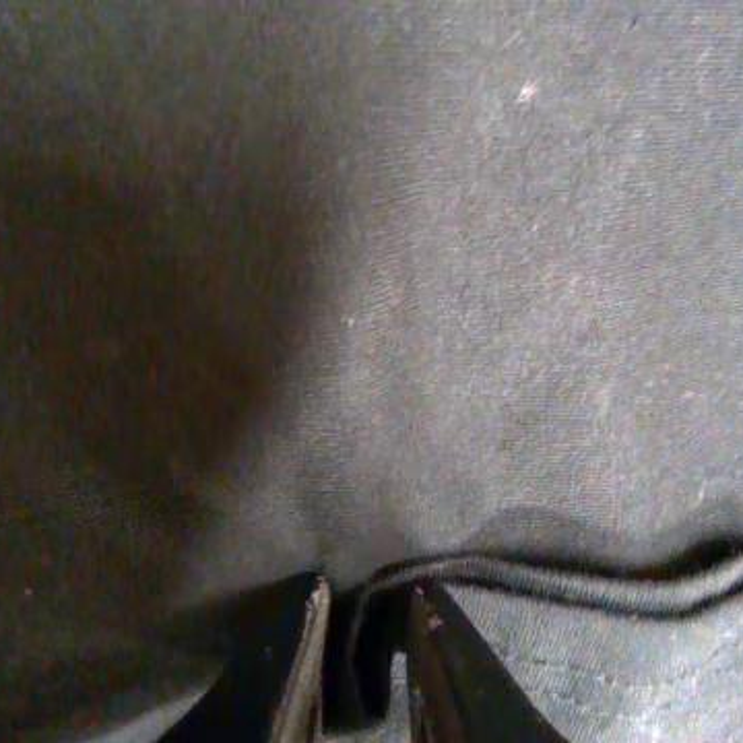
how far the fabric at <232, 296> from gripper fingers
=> ~0.048 m
